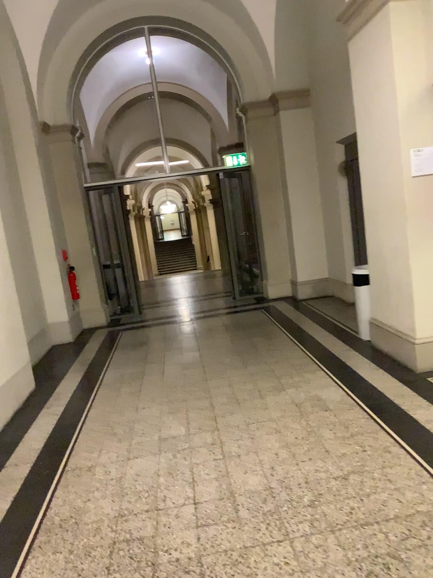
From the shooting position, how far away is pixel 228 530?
2.24 m

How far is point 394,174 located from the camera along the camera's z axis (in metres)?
3.77

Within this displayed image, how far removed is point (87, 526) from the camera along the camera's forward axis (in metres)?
2.41

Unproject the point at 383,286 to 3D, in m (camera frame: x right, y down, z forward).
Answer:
(1.49, 0.04, 4.25)

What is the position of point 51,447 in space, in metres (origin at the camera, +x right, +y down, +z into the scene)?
(-1.14, 1.14, 3.34)

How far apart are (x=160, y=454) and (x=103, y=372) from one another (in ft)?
6.45

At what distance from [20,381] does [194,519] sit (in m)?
2.66

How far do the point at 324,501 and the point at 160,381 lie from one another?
7.55 feet

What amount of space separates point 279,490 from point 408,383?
1582 millimetres

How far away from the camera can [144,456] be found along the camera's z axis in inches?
119

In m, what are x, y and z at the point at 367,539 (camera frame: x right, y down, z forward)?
(0.65, 1.10, 2.05)

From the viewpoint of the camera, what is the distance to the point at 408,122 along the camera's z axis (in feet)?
11.8

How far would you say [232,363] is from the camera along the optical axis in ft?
15.2

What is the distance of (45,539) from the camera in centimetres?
235

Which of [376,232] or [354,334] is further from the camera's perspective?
[354,334]

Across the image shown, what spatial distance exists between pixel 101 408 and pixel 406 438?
2324mm

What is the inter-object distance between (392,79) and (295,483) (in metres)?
2.94

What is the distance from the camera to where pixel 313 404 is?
11.4 ft

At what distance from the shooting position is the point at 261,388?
392 centimetres
